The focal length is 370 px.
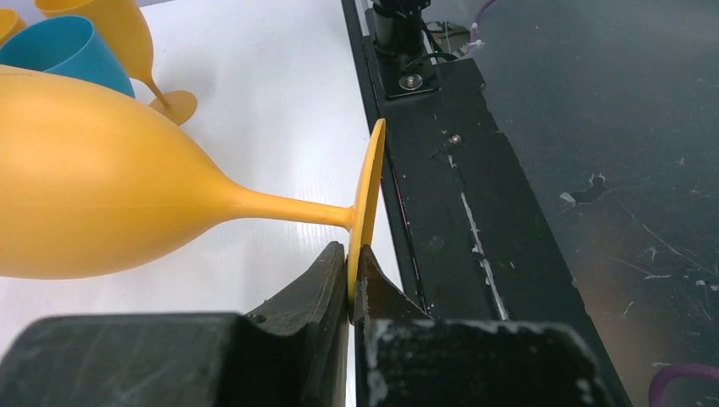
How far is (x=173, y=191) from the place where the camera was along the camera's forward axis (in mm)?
126

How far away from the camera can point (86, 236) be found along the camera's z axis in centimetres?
11.9

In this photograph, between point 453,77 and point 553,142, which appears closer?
point 553,142

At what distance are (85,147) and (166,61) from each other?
1.755 ft

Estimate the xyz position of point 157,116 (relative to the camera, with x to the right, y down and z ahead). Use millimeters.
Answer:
(-78, -34, 137)

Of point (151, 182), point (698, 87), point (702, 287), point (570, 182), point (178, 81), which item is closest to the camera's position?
point (151, 182)

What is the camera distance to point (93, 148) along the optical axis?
0.117 meters

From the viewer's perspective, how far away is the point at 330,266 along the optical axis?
11.3 centimetres

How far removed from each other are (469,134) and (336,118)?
0.537 ft

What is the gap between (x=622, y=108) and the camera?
1.376 feet

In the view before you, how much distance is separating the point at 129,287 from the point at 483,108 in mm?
437

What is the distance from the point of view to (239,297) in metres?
0.354

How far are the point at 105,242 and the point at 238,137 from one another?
36.2cm

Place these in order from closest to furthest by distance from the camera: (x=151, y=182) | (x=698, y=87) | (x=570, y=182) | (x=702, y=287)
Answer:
(x=151, y=182) → (x=702, y=287) → (x=570, y=182) → (x=698, y=87)

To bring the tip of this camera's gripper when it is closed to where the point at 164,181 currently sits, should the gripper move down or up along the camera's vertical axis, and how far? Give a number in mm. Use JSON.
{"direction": "up", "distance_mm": 25}

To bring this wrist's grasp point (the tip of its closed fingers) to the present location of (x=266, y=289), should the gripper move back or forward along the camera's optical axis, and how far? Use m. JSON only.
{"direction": "forward", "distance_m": 0.206}

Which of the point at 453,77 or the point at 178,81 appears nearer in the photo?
the point at 453,77

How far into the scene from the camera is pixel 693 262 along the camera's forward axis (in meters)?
0.323

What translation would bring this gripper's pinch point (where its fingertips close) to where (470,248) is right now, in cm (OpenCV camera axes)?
(10.5, 2.3, 20.0)

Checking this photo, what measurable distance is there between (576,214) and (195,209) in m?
0.352

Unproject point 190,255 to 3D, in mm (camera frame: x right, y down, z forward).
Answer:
(-182, 50, 384)

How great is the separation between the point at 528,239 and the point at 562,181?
0.082 meters

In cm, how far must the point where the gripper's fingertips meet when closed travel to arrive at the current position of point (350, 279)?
3.8

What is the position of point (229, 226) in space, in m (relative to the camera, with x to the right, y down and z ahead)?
(-0.146, 0.021, 0.397)

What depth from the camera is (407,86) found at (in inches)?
18.28

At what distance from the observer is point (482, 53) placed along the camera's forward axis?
490 mm

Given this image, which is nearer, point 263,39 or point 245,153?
point 245,153
